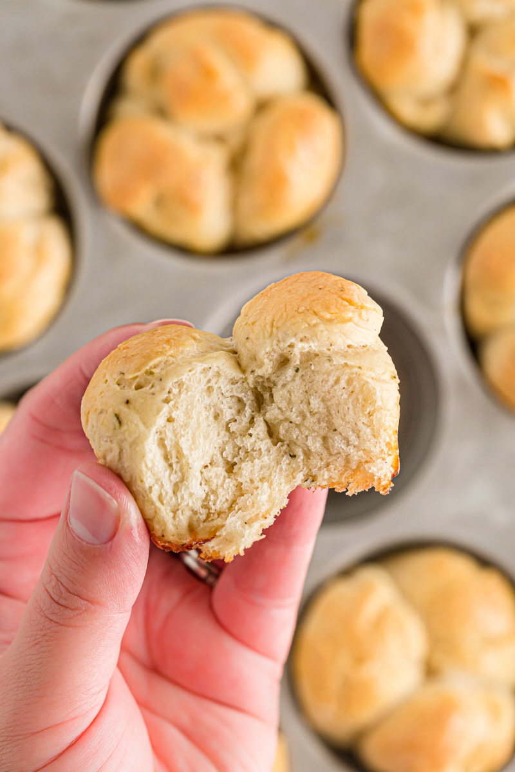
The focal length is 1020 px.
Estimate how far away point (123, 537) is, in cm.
19.7
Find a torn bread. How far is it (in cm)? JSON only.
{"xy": [248, 413], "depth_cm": 21.8}
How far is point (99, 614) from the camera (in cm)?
20.2
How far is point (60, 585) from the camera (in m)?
0.199
